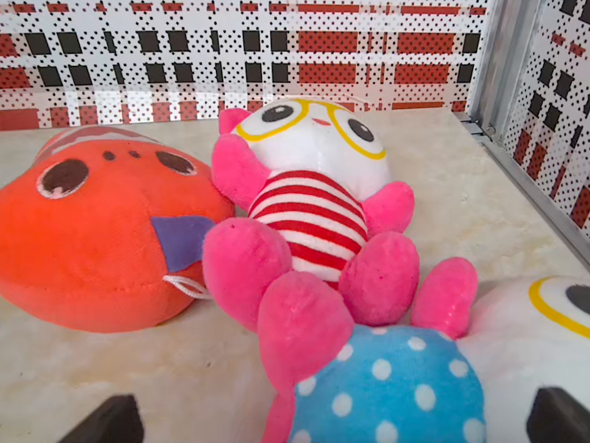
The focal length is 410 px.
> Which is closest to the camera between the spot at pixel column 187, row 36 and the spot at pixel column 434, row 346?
The spot at pixel column 434, row 346
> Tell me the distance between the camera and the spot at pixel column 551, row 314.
16 cm
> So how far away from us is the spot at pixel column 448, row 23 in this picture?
45 cm
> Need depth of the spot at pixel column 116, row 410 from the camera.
10 cm
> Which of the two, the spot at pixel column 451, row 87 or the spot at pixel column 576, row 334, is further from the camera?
The spot at pixel column 451, row 87
